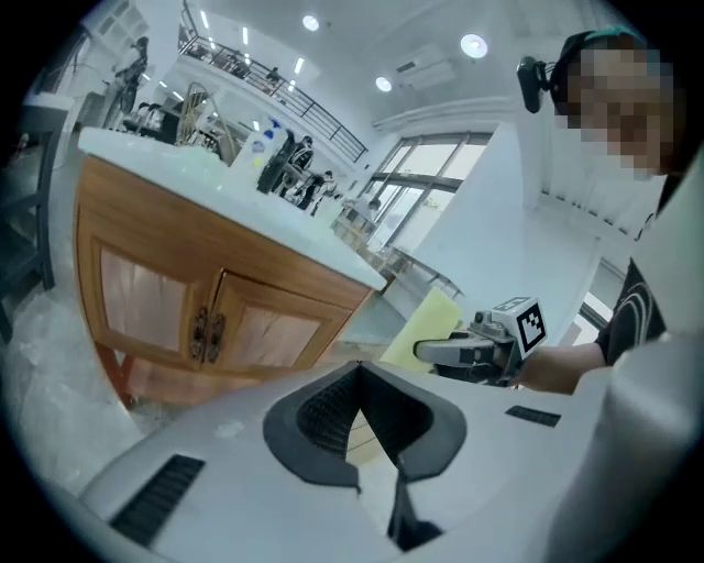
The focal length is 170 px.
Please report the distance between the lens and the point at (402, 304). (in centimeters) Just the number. 235.1
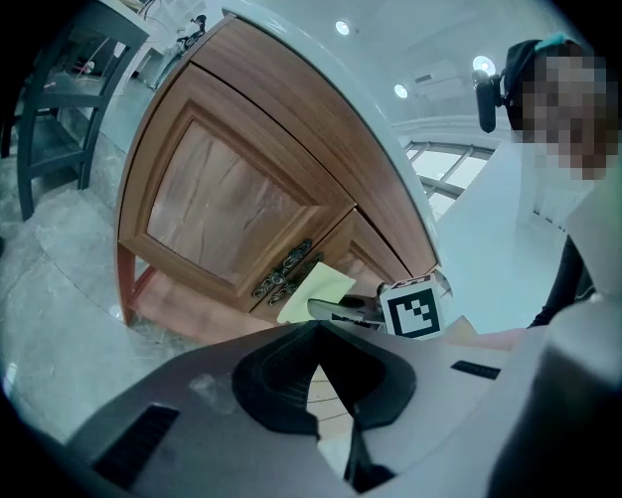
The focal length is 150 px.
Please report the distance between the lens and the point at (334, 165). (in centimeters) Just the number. 16.0
